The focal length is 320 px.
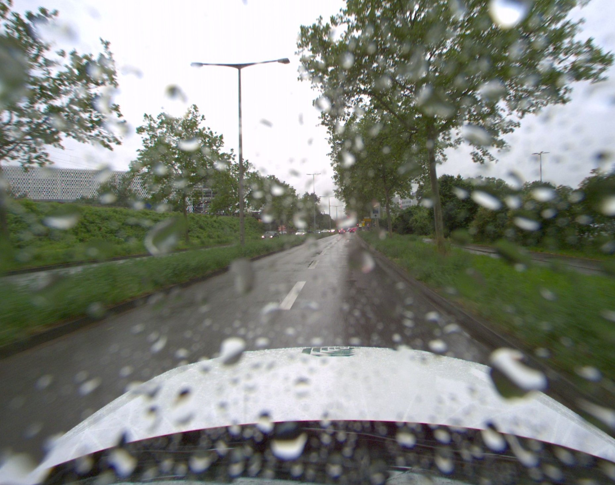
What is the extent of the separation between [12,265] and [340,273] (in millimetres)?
12910

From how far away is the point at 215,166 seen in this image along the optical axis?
28459 mm

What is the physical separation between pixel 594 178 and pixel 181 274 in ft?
57.8

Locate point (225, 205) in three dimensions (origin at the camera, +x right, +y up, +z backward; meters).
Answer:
(-11.10, 5.05, -44.33)

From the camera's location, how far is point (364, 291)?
24.5 feet

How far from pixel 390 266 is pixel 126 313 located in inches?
333

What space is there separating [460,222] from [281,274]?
1040 inches

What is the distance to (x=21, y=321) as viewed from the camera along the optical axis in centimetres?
477

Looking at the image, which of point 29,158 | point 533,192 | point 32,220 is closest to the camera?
point 29,158

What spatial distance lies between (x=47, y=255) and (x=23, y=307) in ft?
41.3

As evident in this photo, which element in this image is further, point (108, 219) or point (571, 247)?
point (108, 219)

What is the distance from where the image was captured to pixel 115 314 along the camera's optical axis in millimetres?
6123

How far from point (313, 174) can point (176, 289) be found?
1748 inches

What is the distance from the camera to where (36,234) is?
103ft

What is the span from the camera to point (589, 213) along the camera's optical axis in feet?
49.7

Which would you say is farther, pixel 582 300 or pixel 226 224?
pixel 226 224

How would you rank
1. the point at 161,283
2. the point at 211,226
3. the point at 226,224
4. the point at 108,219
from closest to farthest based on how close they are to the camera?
the point at 161,283 → the point at 108,219 → the point at 211,226 → the point at 226,224

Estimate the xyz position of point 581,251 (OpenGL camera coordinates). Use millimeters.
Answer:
(11983, -384, -13444)

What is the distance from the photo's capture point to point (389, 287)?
7858mm

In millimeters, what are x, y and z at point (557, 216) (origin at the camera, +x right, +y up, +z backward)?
(12982, 1322, -15968)

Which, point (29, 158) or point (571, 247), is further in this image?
point (29, 158)

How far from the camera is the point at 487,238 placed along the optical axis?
74.1 ft

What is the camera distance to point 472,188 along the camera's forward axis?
30.8 m
